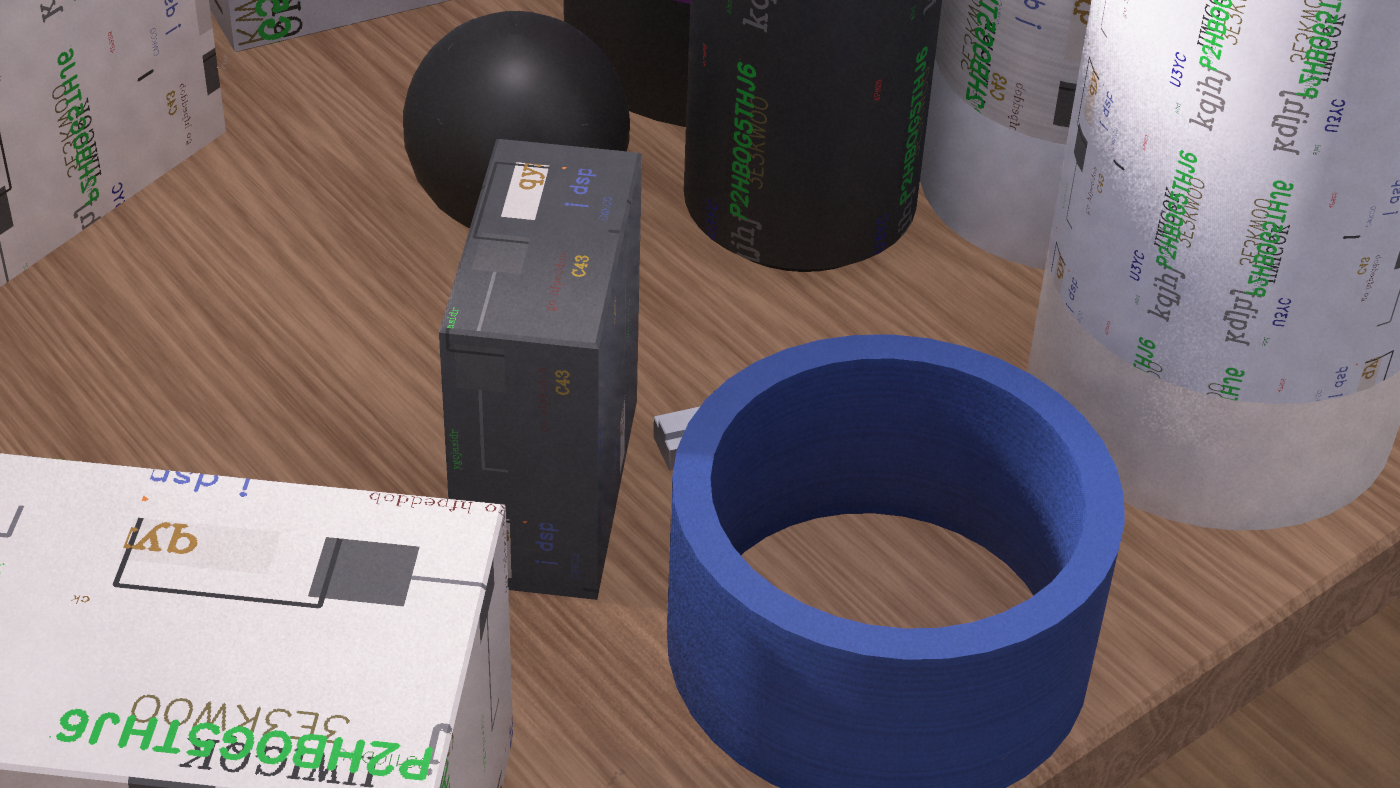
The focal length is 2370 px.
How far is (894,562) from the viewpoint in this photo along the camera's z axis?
52.9 cm

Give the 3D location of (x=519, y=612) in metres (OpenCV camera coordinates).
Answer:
(-0.039, 0.047, 0.515)

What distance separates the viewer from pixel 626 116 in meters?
0.589

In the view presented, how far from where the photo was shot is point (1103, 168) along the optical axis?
50.1cm

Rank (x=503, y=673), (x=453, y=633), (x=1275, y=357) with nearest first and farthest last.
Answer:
(x=453, y=633), (x=503, y=673), (x=1275, y=357)

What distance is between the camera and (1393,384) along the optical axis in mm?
524

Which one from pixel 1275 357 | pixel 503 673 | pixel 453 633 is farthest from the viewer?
pixel 1275 357

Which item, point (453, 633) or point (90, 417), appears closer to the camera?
point (453, 633)

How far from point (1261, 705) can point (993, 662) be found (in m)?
0.935

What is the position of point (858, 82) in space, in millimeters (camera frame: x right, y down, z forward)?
(37, -73, 554)

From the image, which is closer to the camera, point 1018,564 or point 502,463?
point 502,463

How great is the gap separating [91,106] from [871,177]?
0.193m

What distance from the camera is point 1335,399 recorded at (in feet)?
1.688

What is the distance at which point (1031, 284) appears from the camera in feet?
1.968

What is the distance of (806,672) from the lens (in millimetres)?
455

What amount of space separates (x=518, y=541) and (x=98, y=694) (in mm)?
122

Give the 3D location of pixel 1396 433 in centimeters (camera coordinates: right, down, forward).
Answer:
(16.3, 0.9, 55.6)

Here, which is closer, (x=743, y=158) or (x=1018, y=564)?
(x=1018, y=564)

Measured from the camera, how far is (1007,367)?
0.506 metres

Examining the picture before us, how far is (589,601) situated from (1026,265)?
15.9cm

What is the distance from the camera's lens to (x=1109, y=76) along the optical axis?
0.489 meters

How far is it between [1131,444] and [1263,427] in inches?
1.21
